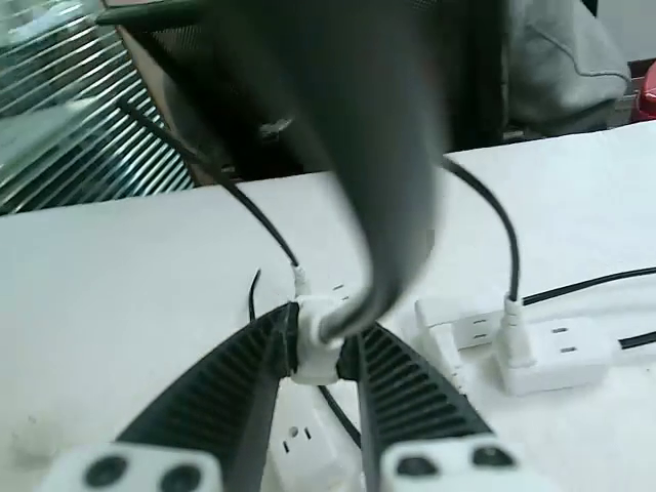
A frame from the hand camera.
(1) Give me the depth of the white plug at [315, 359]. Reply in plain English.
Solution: The white plug at [315, 359] is at a depth of 12.4 cm.
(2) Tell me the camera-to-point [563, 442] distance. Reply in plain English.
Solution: The estimated depth of point [563, 442] from the camera is 21.1 cm.
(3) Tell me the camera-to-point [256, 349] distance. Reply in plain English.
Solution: Point [256, 349] sits 10.8 cm from the camera.
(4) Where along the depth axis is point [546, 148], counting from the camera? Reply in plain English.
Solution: Point [546, 148] appears at a camera distance of 38.7 cm.
